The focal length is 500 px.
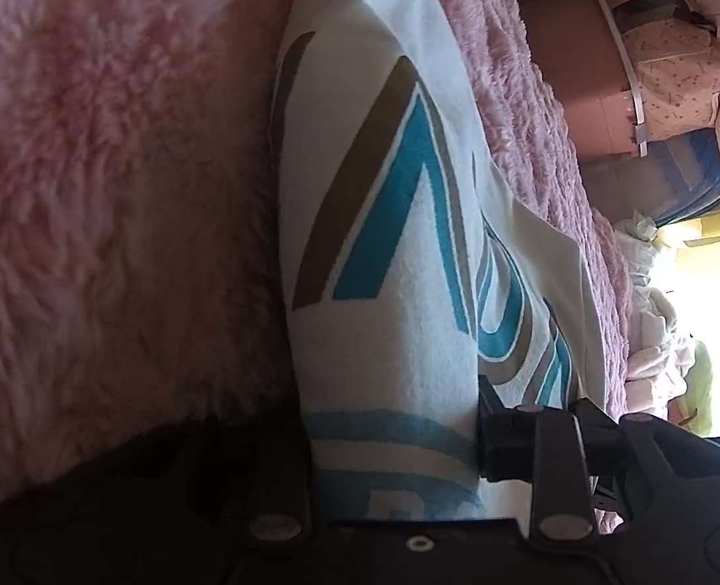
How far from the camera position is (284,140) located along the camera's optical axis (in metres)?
0.10

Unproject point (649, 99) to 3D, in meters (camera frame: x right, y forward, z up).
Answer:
(0.895, 1.277, 0.605)

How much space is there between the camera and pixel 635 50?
122.5 cm

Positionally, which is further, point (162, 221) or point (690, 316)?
point (690, 316)

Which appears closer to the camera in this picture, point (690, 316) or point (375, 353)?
point (375, 353)

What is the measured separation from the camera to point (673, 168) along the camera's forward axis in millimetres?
1536

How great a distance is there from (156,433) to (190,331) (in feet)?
0.07

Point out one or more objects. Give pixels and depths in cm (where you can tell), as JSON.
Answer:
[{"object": "fluffy pink blanket", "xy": [42, 131], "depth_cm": 6.2}, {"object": "small white garment", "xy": [381, 204]}]

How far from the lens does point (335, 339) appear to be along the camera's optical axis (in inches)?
3.58

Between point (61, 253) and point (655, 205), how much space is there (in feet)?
6.22

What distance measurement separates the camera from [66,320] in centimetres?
6.9

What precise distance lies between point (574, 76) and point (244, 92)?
1.57m

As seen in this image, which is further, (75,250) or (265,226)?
(265,226)

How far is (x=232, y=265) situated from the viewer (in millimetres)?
102

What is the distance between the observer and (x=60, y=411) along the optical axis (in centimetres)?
6.9

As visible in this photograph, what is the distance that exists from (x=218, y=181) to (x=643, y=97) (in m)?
1.60

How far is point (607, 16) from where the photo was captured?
4.175 ft

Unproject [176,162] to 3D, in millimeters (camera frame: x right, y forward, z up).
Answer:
(-36, 90, 25)
